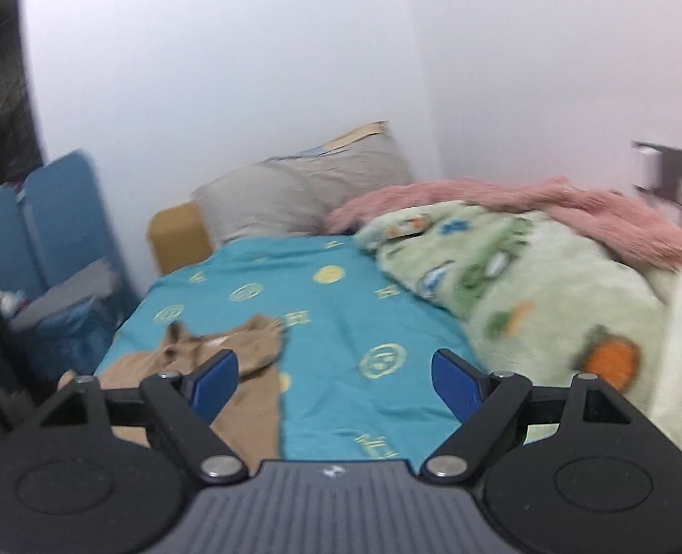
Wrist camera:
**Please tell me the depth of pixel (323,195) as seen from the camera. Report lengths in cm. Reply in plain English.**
The camera is 115.9 cm from pixel (323,195).

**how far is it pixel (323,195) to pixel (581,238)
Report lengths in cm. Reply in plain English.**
I'd say 85.8 cm.

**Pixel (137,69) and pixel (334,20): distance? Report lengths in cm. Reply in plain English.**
Straight line: 74.7 cm.

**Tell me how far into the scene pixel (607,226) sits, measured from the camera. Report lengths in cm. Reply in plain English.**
It's roughly 36.6 cm from the lens.

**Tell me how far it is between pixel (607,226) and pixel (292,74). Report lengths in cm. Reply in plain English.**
117.7 cm

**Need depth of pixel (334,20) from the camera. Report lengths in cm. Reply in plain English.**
Estimated at 116.1 cm.

